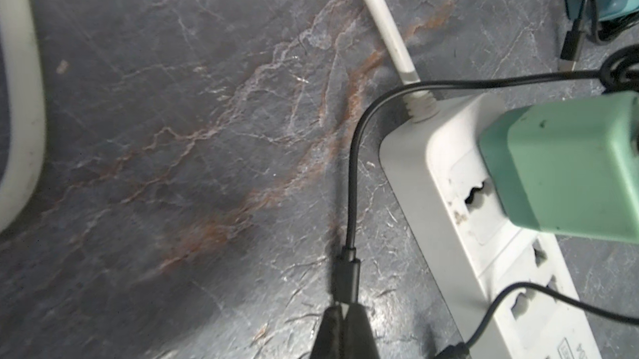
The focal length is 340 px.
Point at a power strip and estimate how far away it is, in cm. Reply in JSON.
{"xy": [535, 354], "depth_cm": 14.2}
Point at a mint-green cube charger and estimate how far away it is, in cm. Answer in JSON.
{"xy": [575, 183], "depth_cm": 10.5}
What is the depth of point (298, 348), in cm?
12.7
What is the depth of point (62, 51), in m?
0.099
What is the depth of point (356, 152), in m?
0.132
